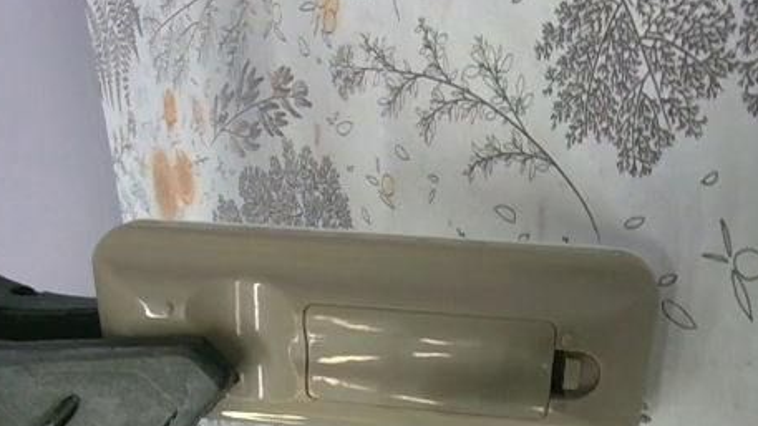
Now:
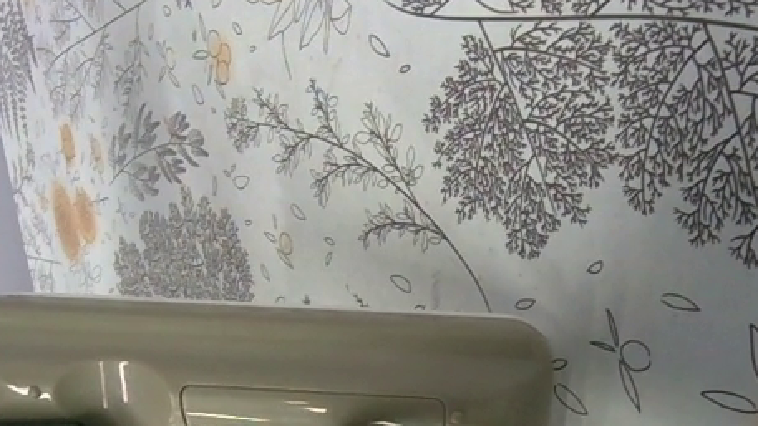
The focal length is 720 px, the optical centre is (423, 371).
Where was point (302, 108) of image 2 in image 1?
[410, 49]
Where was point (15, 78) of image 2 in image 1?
[120, 50]
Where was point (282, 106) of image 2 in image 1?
[390, 49]
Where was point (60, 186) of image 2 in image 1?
[160, 151]
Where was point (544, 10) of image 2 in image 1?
out of view
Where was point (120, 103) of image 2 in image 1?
[224, 63]
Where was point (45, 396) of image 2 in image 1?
[177, 312]
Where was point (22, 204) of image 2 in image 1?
[121, 173]
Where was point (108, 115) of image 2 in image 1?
[212, 76]
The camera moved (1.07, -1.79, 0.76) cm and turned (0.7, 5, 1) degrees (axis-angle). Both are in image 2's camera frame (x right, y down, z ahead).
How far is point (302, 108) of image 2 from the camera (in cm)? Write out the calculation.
Same point in image 1: (410, 49)
Lens distortion: small
Corrected for the turn = (410, 49) rotated by (-0.7, -5, -1) degrees = (342, 59)
Parallax in y = 59 − 108 = -49 px
Pixels from centre = 59 − 371 = -312 px
Depth = (focal length × move down − pixels from centre × move ahead) ÷ parallax = (720 × (-1.79) − (-312) × 0.76) ÷ (-49) = (-1288.8 − (-237.12)) ÷ (-49) = -1051.68 ÷ (-49) = 21.5 cm
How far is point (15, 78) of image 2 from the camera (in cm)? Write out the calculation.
Same point in image 1: (120, 50)
Lens distortion: small
Corrected for the turn = (120, 50) rotated by (-0.7, -5, -1) degrees = (39, 53)
Parallax in y = 53 − 78 = -25 px
Pixels from centre = 53 − 371 = -318 px
Depth = (focal length × move down − pixels from centre × move ahead) ÷ parallax = (720 × (-1.79) − (-318) × 0.76) ÷ (-25) = (-1288.8 − (-241.68)) ÷ (-25) = -1047.12 ÷ (-25) = 41.9 cm
